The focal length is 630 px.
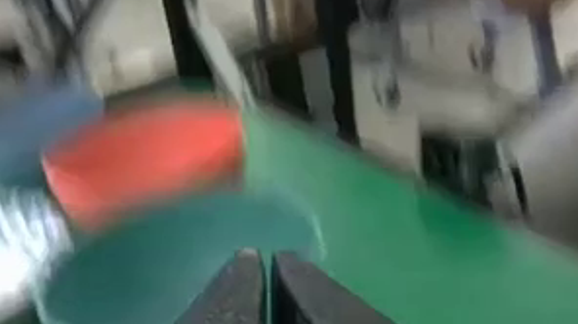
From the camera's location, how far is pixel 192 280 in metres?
0.389

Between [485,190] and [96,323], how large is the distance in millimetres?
280

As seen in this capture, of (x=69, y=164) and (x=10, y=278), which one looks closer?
(x=10, y=278)

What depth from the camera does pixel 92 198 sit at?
404 mm

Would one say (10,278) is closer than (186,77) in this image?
Yes

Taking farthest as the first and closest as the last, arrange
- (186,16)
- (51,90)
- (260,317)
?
(186,16)
(51,90)
(260,317)

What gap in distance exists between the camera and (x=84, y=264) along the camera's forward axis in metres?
0.349

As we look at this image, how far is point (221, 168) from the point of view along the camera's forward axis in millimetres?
424

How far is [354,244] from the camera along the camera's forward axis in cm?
43.5

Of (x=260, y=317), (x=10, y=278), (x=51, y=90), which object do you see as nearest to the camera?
(x=260, y=317)

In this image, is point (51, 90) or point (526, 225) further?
point (51, 90)

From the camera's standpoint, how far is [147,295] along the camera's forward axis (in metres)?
0.377

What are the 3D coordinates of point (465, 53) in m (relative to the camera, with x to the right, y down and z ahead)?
(0.952, -0.594, 3.626)

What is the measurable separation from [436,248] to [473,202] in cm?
6.2

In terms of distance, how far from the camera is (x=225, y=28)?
0.847m

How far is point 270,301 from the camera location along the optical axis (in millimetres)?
93

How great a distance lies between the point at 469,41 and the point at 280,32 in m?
2.982

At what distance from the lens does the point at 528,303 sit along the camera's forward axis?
36.4cm

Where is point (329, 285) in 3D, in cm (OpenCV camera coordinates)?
(0.5, 1.7, 9.0)

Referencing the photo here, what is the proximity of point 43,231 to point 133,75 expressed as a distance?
0.448 m

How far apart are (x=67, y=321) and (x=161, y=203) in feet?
0.313

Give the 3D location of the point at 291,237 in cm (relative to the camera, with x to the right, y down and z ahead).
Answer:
(0.0, 4.1, 34.9)

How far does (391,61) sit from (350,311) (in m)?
3.663
